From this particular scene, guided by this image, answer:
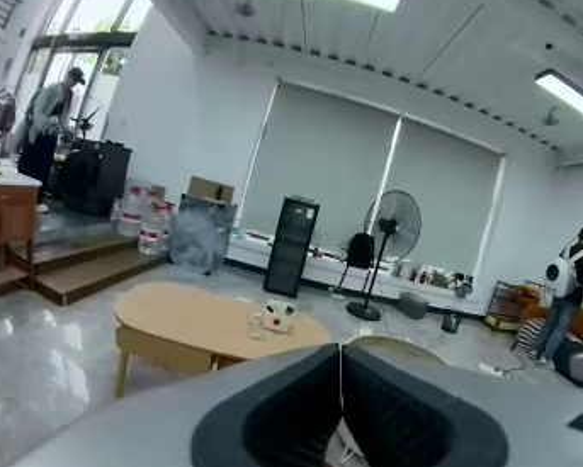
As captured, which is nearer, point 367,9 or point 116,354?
point 116,354

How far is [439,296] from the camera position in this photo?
3.237 metres

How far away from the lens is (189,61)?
3.197 metres

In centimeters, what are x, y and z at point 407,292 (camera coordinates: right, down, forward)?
(154.3, 83.0, 321.2)

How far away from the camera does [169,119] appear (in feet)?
10.893

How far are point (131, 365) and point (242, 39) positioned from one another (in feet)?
12.373

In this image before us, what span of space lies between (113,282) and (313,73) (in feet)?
10.951

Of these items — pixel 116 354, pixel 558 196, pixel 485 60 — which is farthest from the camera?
pixel 558 196

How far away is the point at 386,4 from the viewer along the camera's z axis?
4.404 feet

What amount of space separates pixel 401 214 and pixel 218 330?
2273 millimetres

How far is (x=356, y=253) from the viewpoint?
3359 millimetres

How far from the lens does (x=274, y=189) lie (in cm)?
349.5

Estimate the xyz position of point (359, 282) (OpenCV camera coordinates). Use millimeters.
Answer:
(899, 674, 3342)

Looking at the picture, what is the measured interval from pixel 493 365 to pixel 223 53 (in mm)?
5019

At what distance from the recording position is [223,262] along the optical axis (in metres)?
3.359

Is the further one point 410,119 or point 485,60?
point 410,119

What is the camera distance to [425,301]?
2989 millimetres

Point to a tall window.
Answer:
[89,31]
